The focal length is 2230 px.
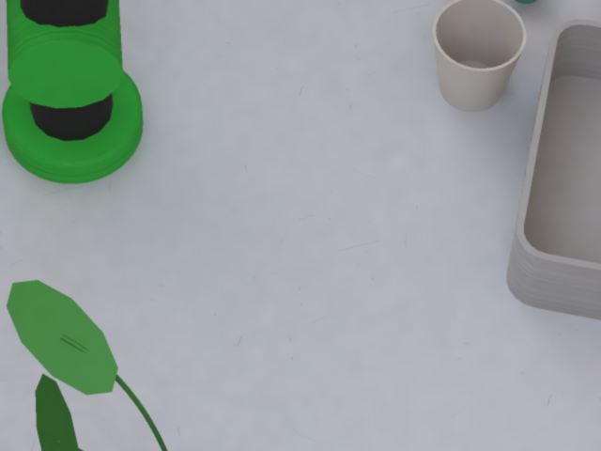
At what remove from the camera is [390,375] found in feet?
6.580

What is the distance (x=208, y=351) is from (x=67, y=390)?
131 mm

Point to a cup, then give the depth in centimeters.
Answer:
(476, 52), 217.9 centimeters

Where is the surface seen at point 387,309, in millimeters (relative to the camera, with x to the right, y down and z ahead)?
(79, 77, 2041)

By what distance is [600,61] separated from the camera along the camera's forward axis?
2156 millimetres

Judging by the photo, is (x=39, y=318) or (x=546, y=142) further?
(x=546, y=142)

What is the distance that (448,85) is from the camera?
6.996ft

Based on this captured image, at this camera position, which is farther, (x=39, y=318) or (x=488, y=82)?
(x=488, y=82)

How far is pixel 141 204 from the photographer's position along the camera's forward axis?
209.4 centimetres

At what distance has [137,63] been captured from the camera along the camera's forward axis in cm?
218.0

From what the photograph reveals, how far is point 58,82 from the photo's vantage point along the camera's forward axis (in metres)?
1.979

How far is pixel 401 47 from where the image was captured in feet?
7.215

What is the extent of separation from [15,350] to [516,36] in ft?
1.835

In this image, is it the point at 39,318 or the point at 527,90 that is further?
the point at 527,90

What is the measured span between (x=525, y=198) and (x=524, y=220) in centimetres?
2.3

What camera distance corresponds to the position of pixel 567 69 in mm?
2176

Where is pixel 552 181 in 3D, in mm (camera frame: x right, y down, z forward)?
(239, -41, 2117)

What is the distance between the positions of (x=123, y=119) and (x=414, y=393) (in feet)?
1.252
